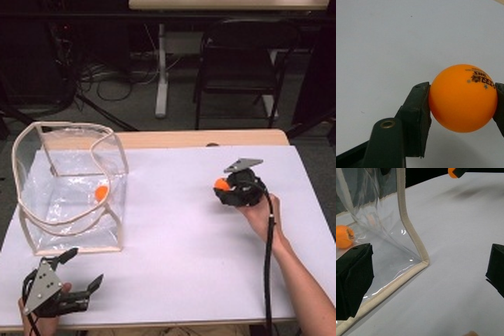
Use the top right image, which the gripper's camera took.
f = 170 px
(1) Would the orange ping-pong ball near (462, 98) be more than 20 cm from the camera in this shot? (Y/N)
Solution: N
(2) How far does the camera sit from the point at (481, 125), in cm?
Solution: 8.2
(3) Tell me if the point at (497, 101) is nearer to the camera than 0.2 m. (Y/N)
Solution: Y
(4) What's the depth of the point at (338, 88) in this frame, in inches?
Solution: 6.9
